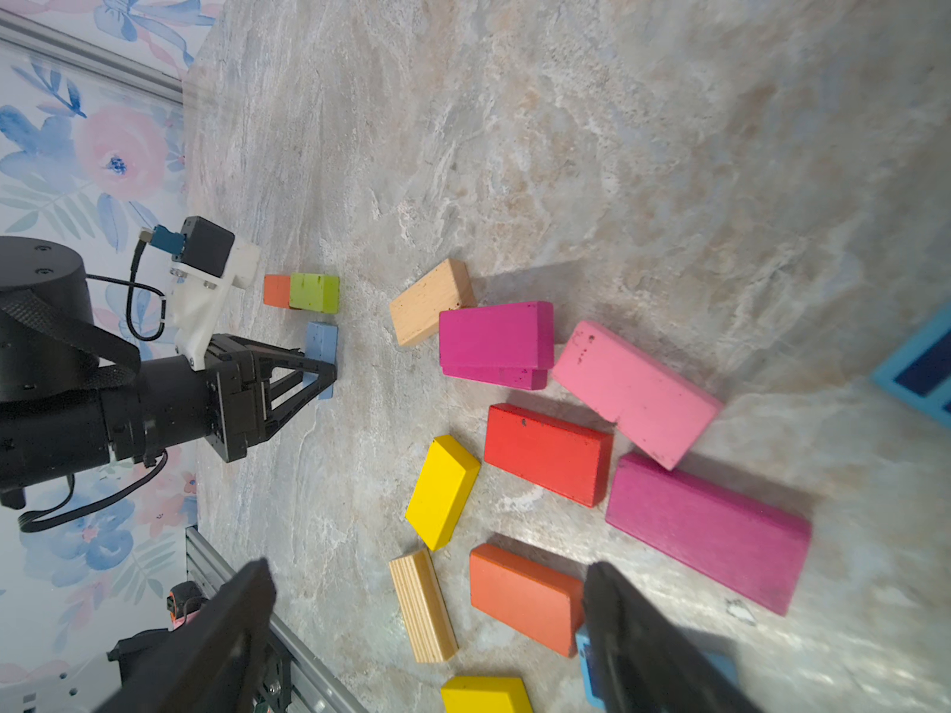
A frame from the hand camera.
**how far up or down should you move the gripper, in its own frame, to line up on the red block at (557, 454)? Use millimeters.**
35 down

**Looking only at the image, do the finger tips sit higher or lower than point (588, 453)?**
lower

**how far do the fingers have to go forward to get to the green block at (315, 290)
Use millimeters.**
266

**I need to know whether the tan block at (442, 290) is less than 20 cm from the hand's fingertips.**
yes

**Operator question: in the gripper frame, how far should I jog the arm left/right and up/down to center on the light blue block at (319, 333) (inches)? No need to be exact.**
4 left, 2 down

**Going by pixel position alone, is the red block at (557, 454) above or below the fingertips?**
above

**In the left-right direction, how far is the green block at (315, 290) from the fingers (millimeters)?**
105 left

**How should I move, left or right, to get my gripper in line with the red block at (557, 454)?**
right

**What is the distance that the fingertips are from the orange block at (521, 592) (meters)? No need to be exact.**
0.13

